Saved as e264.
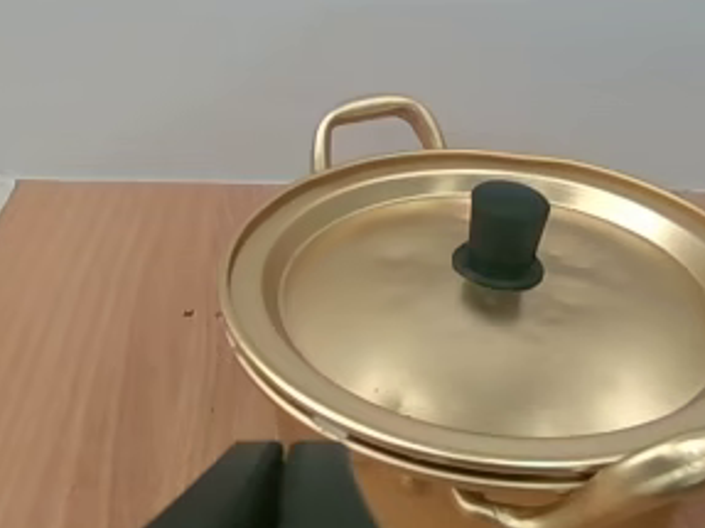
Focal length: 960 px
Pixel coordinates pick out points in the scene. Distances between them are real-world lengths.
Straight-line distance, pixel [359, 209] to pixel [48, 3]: 20.6 cm.
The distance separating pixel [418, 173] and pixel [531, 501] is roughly 15.3 cm.
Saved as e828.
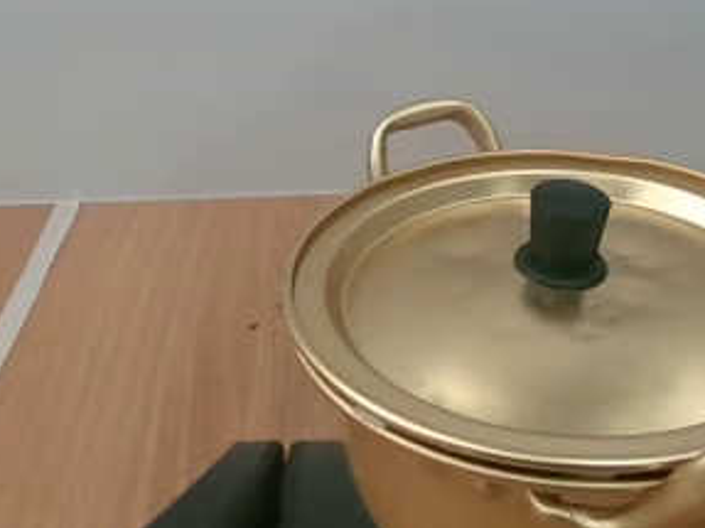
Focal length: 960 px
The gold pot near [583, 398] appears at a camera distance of 23.9 cm.
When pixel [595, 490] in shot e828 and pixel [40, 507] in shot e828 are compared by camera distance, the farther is pixel [40, 507] in shot e828.
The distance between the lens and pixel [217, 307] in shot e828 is 41.1 cm.
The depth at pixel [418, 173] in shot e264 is 34.7 cm.
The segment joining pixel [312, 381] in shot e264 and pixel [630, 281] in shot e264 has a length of 10.7 cm.
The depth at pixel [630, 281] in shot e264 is 29.0 cm.
